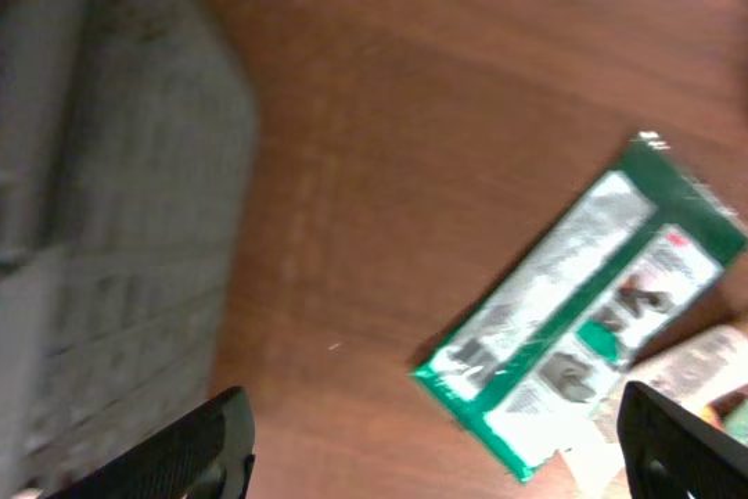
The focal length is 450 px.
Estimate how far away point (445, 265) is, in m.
0.41
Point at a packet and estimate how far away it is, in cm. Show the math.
Pixel: (646, 241)
Endpoints: (470, 430), (700, 185)
Size in the image = √((700 - 470)² + (430 - 185)²) = 336 px
Actual size ≈ 30.4 cm
Distance = focal length · actual size / size in the image = 450 · 30.4 / 336 = 40.7 cm
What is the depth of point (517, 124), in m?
0.41
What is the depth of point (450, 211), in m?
0.41
